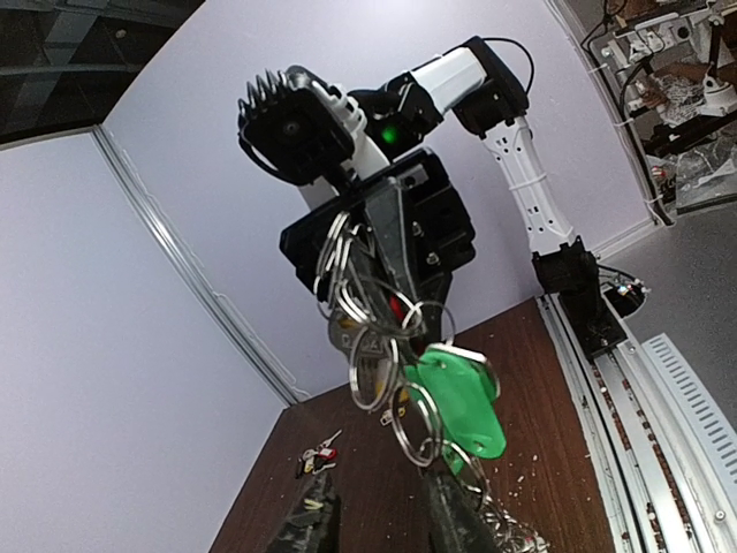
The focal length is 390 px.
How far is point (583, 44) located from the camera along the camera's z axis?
0.544 metres

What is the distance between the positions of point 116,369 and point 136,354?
6.3 cm

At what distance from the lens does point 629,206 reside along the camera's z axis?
67.5 cm

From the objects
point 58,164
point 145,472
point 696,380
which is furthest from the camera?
point 58,164

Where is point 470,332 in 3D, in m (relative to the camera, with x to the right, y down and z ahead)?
(0.189, 0.093, 0.787)

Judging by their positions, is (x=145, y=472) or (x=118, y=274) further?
(x=118, y=274)

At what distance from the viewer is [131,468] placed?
57.3cm

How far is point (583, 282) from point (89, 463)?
86.4 centimetres

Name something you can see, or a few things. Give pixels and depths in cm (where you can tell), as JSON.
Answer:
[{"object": "rings", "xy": [380, 346]}, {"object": "green tag", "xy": [462, 398], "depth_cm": 9.9}, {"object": "red tag", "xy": [332, 453], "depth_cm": 68.5}]

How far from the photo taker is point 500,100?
447 millimetres

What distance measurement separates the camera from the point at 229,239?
2.887ft

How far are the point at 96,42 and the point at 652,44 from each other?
313.6 centimetres

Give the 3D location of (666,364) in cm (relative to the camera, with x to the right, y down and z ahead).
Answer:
(36.4, 9.8, 39.3)

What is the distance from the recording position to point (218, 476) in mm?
731

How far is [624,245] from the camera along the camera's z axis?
2.204 ft

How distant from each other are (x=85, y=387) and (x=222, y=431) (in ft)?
1.107

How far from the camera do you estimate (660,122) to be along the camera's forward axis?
1033 millimetres

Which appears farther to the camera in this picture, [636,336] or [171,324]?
[171,324]
